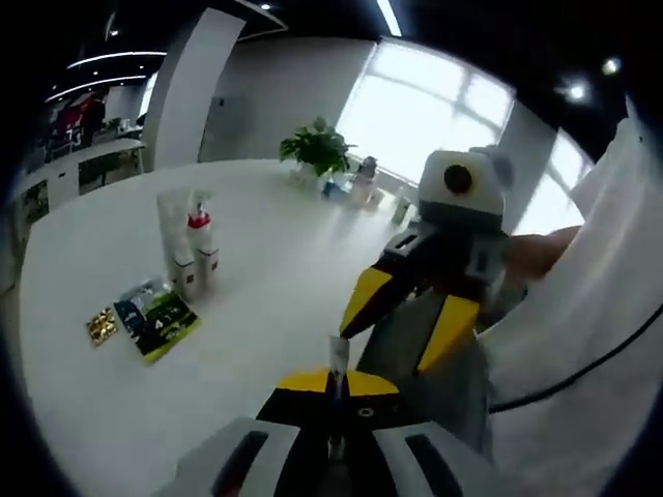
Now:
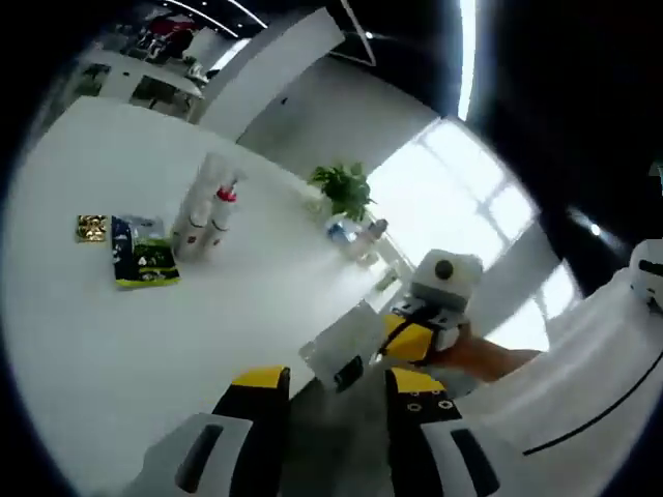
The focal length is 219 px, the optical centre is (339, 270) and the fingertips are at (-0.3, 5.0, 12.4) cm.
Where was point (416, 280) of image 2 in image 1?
[424, 197]
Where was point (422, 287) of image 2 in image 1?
[432, 205]
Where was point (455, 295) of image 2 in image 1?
[483, 213]
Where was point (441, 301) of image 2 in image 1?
[467, 223]
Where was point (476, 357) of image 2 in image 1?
[520, 260]
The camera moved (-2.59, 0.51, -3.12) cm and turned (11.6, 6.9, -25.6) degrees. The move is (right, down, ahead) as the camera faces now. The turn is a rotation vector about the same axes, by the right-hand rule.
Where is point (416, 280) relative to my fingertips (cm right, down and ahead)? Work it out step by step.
In image 1: (424, 197)
Lens distortion: too large to triangulate
Depth ≈ 25.3 cm
Right of the camera ≈ 9.3 cm
Down from the camera ≈ 1.2 cm
From the fingertips = (right, down, depth) - fingertips = (9.3, 1.2, 25.3) - (-0.3, 5.0, 12.4) = (9.6, -3.8, 12.9) cm
If I closed now, would that point be between the fingertips? no
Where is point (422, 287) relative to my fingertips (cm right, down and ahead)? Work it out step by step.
In image 1: (432, 205)
Lens distortion: too large to triangulate
Depth ≈ 24.9 cm
Right of the camera ≈ 9.9 cm
Down from the camera ≈ 2.0 cm
From the fingertips = (right, down, depth) - fingertips = (9.9, 2.0, 24.9) - (-0.3, 5.0, 12.4) = (10.2, -3.0, 12.5) cm
If I closed now, would that point be between the fingertips? no
